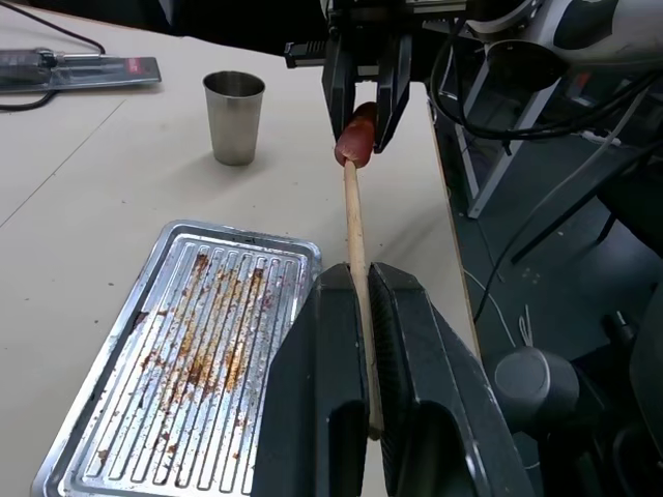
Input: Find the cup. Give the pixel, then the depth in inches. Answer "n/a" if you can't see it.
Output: (232, 117), 16.1 inches
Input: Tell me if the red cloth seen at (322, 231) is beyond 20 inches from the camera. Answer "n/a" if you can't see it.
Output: n/a
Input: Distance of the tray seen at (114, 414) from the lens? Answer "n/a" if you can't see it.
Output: 9.7 inches
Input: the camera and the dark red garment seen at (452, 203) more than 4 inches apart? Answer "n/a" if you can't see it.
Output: n/a
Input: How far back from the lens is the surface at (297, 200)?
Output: 17.1 inches
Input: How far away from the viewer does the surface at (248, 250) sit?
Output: 14.5 inches
